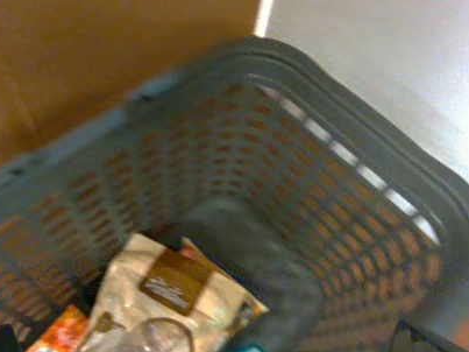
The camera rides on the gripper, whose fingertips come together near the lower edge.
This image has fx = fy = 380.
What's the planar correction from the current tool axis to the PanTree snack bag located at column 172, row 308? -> 3.9 cm left, then 21.6 cm down
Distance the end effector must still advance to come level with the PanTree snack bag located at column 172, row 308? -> 26.4 cm
